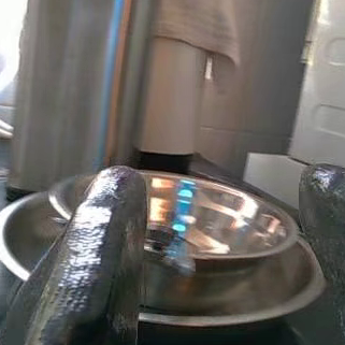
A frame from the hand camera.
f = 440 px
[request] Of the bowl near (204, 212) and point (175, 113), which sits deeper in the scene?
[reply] Farther: point (175, 113)
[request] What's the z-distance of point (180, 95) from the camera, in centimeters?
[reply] 52.4 cm.
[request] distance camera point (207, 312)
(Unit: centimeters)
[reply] Estimated at 22.3 cm.
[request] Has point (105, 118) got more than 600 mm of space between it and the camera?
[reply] no
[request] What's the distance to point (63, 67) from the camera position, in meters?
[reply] 0.352 m or so.
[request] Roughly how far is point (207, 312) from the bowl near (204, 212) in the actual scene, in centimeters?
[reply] approx 8.9 cm
